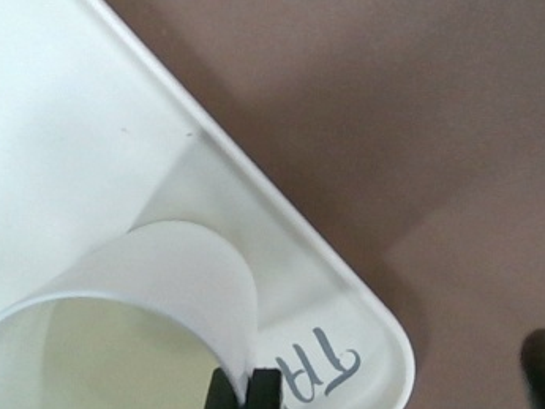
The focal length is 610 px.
<question>Depth-wise, point (365, 63) or point (57, 288): which comes first?</question>
<answer>point (57, 288)</answer>
<question>Estimate the camera's range to point (97, 405). Measure in inches. Number only.</question>
<answer>7.6</answer>
<question>Looking at this photo, would you say point (517, 187) is nearer to the camera than point (195, 277)? True or false?</question>
<answer>false</answer>
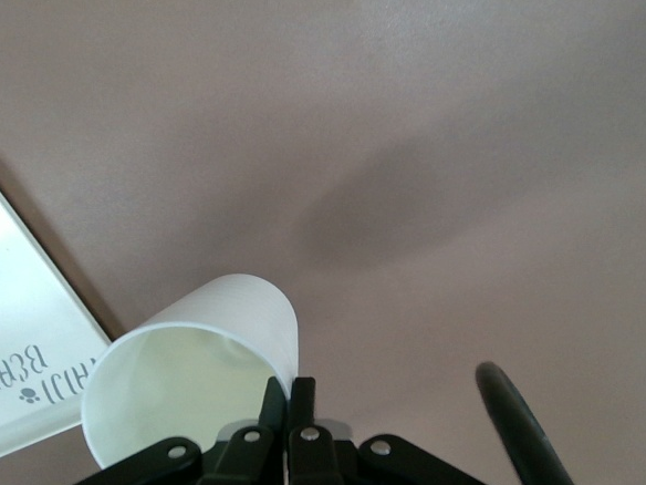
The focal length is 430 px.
<question>Depth-wise, point (79, 476) or point (513, 200): which comes first?</question>
<answer>point (513, 200)</answer>
<question>Estimate the camera's range to point (573, 424). Measure in inches. Number only.</question>
<answer>13.5</answer>
<question>Looking at this photo, would you say point (321, 450) is nearer to the camera than point (281, 244)? True or false?</question>
<answer>true</answer>
